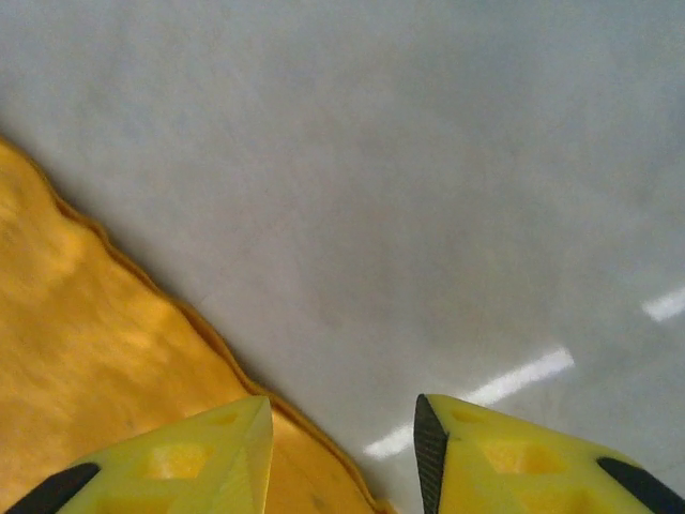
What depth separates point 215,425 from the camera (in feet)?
0.25

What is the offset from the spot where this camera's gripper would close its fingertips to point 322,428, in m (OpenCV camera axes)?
(-0.006, 0.015, 0.030)

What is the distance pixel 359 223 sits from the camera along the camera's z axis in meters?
0.10

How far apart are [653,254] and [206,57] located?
105 millimetres

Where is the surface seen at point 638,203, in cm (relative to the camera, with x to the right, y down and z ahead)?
(6.0, -1.1, 8.3)

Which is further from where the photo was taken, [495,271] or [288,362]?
[288,362]

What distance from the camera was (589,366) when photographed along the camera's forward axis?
97 mm

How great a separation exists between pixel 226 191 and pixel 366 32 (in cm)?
4.8

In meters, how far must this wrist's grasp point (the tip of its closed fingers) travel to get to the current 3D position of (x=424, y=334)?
0.03

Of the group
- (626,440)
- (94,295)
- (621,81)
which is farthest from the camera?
(94,295)

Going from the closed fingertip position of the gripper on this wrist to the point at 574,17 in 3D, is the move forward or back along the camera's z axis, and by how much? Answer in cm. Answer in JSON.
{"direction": "back", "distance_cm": 1.8}

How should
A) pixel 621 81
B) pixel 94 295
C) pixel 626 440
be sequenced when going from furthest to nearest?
pixel 94 295 → pixel 626 440 → pixel 621 81

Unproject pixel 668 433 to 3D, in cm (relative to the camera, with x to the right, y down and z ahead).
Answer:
(7.8, 4.1, 9.8)

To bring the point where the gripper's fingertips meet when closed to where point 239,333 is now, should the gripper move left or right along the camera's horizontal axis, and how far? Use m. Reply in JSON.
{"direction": "left", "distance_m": 0.029}

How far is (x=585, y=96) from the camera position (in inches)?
3.11

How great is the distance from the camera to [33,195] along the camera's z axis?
118 millimetres

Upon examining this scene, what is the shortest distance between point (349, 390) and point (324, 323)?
0.02 metres

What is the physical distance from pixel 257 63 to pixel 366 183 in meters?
0.04

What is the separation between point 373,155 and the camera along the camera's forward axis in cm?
9.2

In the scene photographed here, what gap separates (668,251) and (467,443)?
59 millimetres

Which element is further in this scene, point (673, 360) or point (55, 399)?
point (55, 399)

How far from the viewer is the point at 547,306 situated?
9.5cm

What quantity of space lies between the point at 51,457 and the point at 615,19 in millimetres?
209

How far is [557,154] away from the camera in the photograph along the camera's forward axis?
8.4cm

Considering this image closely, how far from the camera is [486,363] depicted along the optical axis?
4.06 inches

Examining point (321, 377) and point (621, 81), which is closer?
point (621, 81)

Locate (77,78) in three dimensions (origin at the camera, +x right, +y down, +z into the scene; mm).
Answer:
(-65, -45, 103)
